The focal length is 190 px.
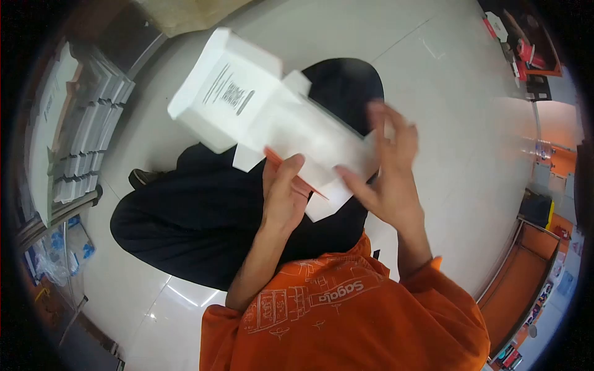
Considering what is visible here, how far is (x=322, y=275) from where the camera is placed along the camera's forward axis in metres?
0.307

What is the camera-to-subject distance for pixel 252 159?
10.44 inches

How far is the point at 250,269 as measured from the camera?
10.54 inches

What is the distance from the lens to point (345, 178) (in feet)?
0.731

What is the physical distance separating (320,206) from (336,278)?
0.412 feet

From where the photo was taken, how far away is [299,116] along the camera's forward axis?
0.815 ft

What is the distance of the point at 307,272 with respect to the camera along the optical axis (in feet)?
1.048

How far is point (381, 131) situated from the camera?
198 mm

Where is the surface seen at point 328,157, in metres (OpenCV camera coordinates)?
(0.040, -0.042, 0.269)

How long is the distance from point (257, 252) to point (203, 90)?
0.860 ft

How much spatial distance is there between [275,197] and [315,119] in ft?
0.393

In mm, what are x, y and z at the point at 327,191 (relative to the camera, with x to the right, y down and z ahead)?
(41, 6, 283)

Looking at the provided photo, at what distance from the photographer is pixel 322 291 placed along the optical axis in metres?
0.283

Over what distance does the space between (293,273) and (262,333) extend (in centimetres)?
12.4

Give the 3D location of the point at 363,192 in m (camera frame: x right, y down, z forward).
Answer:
(0.075, 0.006, 0.218)

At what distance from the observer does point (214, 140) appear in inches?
9.90

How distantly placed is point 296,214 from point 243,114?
6.52 inches
